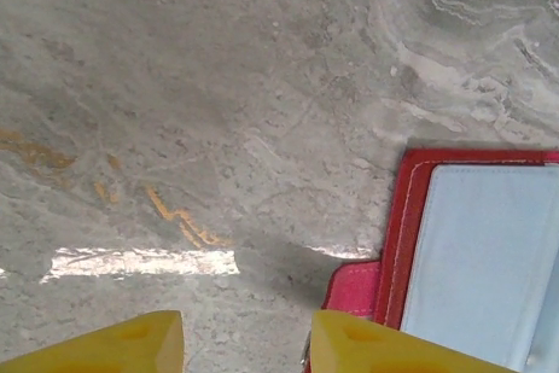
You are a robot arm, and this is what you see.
<question>How far left/right must the TCP travel to sit in line with the card holder at (488,255)? Measure in millimetres.</question>
<answer>right: 87</answer>
<question>How far forward until the jaws are level with the card holder at (488,255)? Measure in millimetres. Just the number.</question>
<answer>70</answer>
